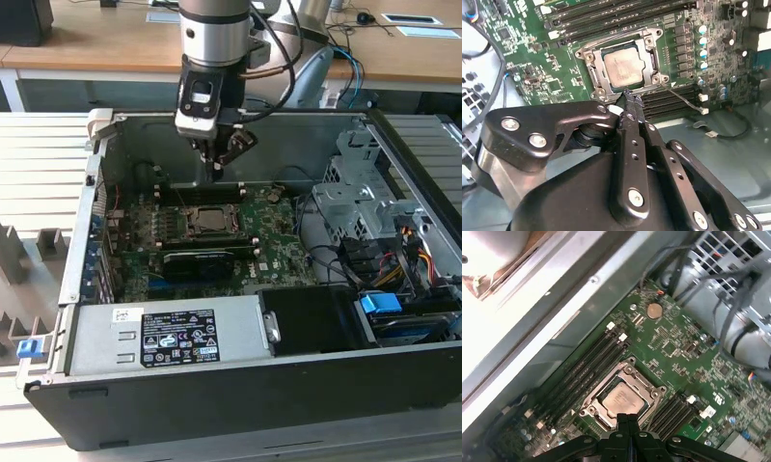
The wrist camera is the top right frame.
### What's the depth of the silvery cpu cover near (595, 72) in this frame? (in cm) Round it. Use a full sentence.
Seen from the camera, the silvery cpu cover near (595, 72) lies at a depth of 23 centimetres.

### What's the depth of the point at (626, 69) in this frame? (in cm) Round it. Use a full sentence.
Seen from the camera, the point at (626, 69) lies at a depth of 23 centimetres.

### What's the depth of the point at (650, 75) in this frame? (in cm) Round it. Use a full sentence.
Seen from the camera, the point at (650, 75) lies at a depth of 23 centimetres.

### What's the depth of the point at (713, 72) in this frame? (in cm) Round it. Use a full sentence.
Seen from the camera, the point at (713, 72) lies at a depth of 23 centimetres.

### What's the depth of the point at (674, 97) in this frame? (in cm) Round it. Use a full sentence.
Seen from the camera, the point at (674, 97) lies at a depth of 25 centimetres.

### What's the depth of the point at (724, 220) in this frame? (in cm) Round it. Use a full sentence.
Seen from the camera, the point at (724, 220) lies at a depth of 8 centimetres.

